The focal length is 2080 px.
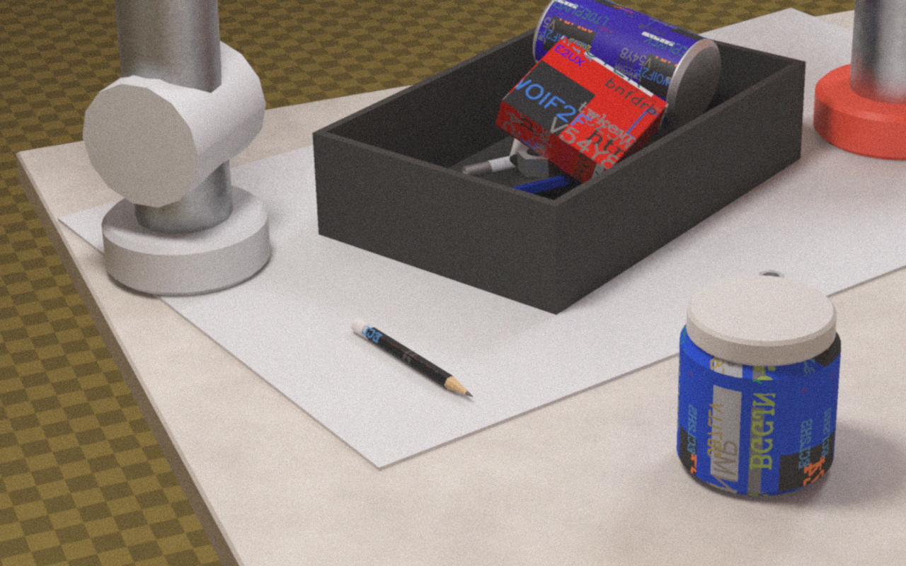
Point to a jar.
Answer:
[758, 385]

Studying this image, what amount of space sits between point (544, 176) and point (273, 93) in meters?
2.359

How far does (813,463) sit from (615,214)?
271 mm

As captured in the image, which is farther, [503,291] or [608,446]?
[503,291]

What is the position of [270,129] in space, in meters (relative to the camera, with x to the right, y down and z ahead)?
(-0.139, -0.118, 1.586)

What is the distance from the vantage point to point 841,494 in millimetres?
1112

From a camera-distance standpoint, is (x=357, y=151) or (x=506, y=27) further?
(x=506, y=27)

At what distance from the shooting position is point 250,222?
4.427ft

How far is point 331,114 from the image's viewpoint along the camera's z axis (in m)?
1.609

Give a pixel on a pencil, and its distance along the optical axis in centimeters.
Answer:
(408, 356), 124.1 centimeters

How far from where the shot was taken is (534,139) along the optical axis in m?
1.369

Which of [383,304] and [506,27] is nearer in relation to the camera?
[383,304]

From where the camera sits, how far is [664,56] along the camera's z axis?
1425mm

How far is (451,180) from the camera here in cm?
131.3

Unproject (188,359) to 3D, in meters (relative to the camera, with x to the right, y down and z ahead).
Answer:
(-0.161, 0.046, 1.265)

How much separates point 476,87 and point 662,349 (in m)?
0.323

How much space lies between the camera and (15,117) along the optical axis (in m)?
3.618

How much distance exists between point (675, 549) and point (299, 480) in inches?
8.35

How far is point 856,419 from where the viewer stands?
1.181 m
